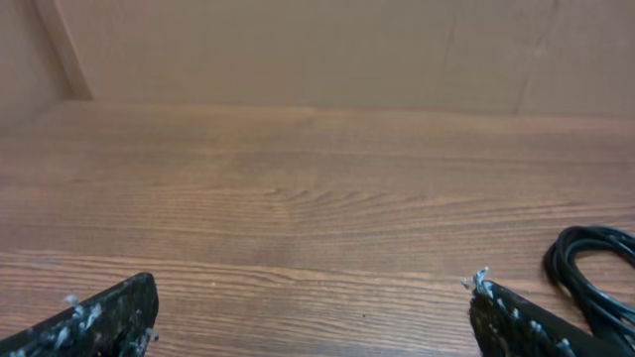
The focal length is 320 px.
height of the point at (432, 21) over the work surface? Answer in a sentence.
The point at (432, 21) is 15.2 cm above the work surface.

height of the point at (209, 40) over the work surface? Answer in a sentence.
Measured up from the work surface, the point at (209, 40) is at 11.6 cm.

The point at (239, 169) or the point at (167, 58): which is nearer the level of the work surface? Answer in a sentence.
The one that's lower is the point at (239, 169).

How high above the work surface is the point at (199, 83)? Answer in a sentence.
Relative to the work surface, the height of the point at (199, 83) is 4.0 cm.

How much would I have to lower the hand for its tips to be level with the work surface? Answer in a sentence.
The tool tip's height over the work surface is 16.9 cm.

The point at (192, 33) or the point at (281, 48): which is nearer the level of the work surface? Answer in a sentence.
The one that's lower is the point at (281, 48).

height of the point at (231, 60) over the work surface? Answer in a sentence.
The point at (231, 60) is 8.3 cm above the work surface.

